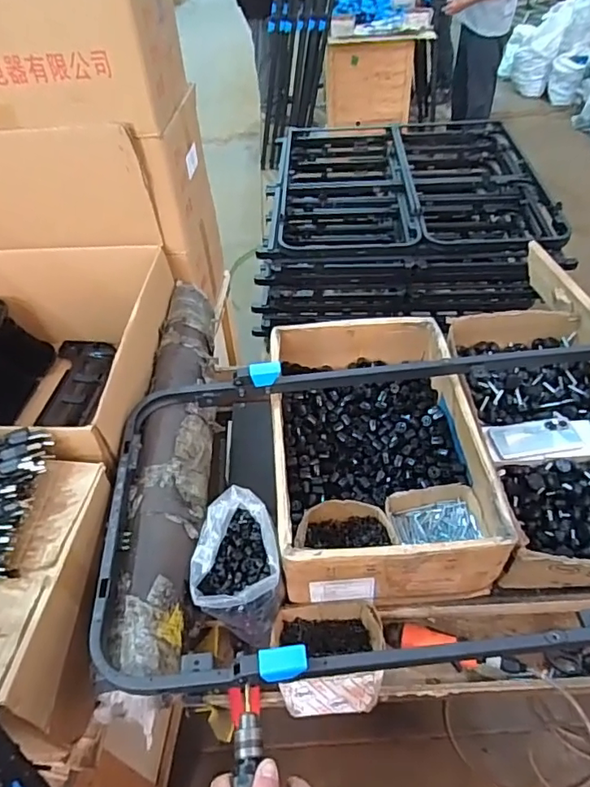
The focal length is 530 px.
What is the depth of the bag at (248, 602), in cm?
84.1
